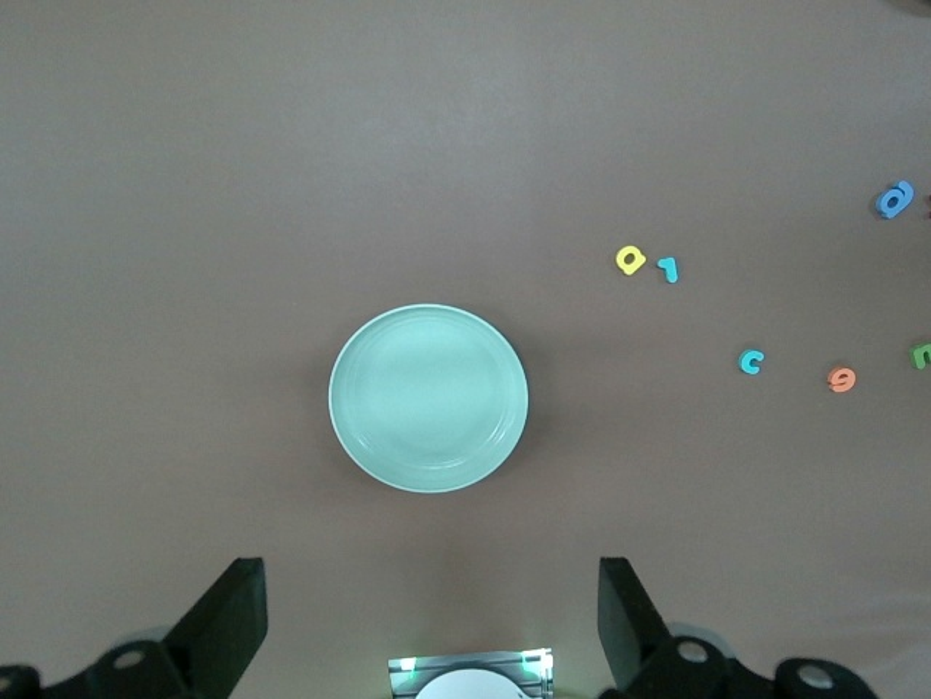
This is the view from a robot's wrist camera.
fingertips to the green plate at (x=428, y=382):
415 millimeters.
